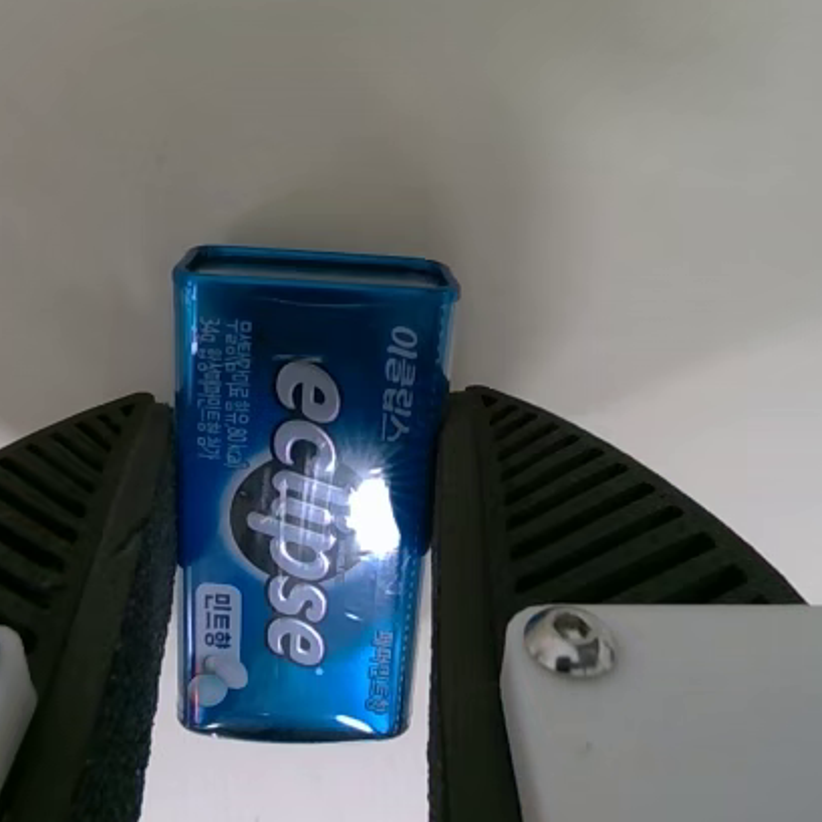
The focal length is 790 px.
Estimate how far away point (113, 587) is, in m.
0.083
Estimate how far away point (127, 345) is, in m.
0.122
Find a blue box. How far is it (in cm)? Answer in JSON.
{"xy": [313, 355], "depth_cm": 10.9}
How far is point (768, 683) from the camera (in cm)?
6.3
